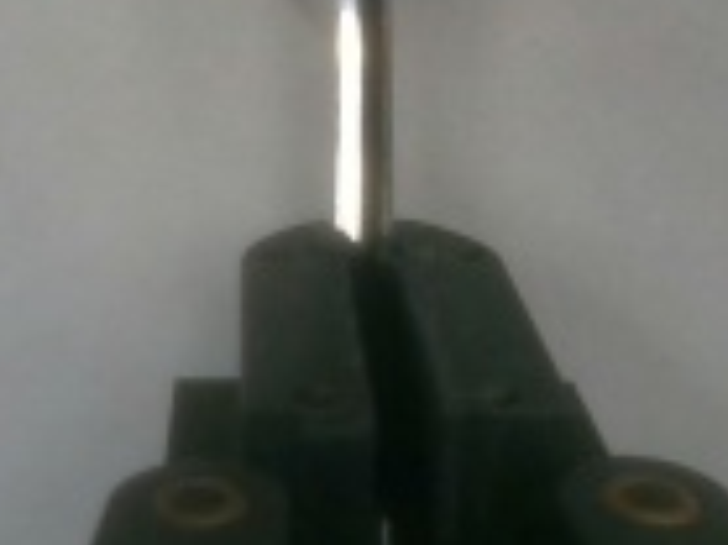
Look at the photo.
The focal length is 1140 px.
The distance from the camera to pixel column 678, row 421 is 115 millimetres.
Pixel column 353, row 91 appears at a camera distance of 117 millimetres.
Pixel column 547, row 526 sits 70 millimetres from the camera.
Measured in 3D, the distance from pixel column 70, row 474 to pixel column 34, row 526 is 6 millimetres.
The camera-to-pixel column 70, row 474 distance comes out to 113 millimetres.
